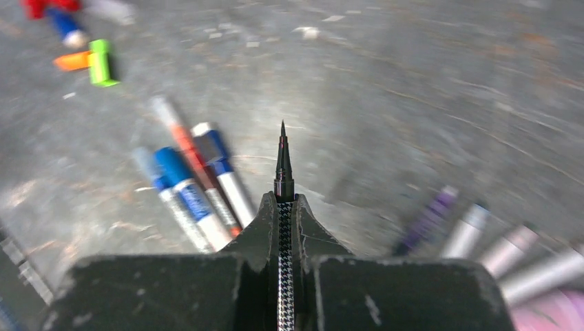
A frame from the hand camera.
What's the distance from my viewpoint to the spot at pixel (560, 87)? The camera sees the spot at pixel (560, 87) at a depth of 16.4 cm.
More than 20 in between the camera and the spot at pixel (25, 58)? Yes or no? no
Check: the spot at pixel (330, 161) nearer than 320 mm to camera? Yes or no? yes
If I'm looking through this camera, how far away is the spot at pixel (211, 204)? From where the picture was taken, the spot at pixel (211, 204) is about 22.3 cm away.
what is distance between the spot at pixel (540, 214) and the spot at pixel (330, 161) The distance of the spot at pixel (540, 214) from the spot at pixel (330, 161) is about 12.6 cm.
